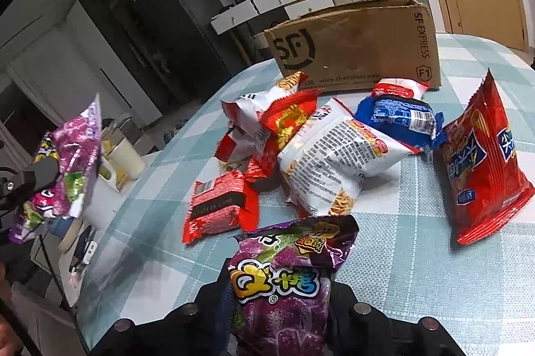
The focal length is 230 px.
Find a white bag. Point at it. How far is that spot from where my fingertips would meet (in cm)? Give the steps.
Where the fingertips would meet: at (277, 273), depth ≈ 12.9 cm
White bag: at (332, 159), depth ≈ 12.3 cm
Forward = object depth - fingertip depth = 12.3 - 12.9 = -0.6 cm
Right of the fingertips ≈ 3.0 cm
Down from the fingertips ≈ -6.4 cm
Distance = sqrt(forward^2 + right^2 + down^2) = sqrt((-0.6)^2 + 3.0^2 + (-6.4)^2) = 7.1 cm
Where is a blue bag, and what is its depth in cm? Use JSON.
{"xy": [400, 122], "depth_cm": 13.5}
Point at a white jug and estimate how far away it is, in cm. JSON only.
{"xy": [124, 159], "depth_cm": 60.6}
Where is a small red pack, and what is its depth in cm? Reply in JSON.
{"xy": [218, 212], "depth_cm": 17.3}
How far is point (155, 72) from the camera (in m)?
2.086
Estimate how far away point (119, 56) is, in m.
1.902
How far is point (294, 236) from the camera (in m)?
0.116
